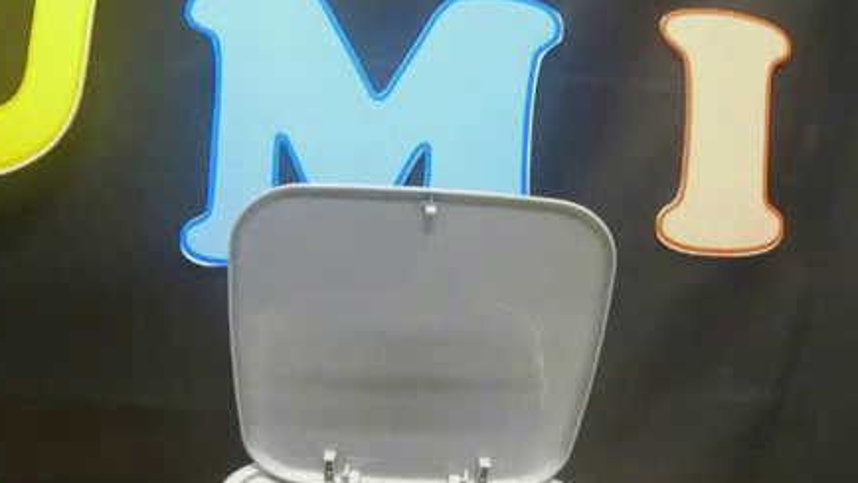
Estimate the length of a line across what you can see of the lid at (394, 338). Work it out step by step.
Physical size ≈ 19.7 cm
Opposite edges: (231, 333), (599, 345)
Size in pixels = √((599 − 231)² + (345 − 333)²) = 368 px
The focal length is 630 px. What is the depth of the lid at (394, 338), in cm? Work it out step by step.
Depth = focal length × physical size ÷ size in pixels = 630 × 19.7 ÷ 368 = 33.7 cm
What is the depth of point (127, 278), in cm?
54.3
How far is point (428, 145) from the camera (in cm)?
55.2
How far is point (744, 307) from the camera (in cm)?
63.4
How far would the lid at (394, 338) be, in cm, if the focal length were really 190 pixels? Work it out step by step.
Depth = focal length × physical size ÷ size in pixels = 190 × 19.7 ÷ 368 = 10.2 cm
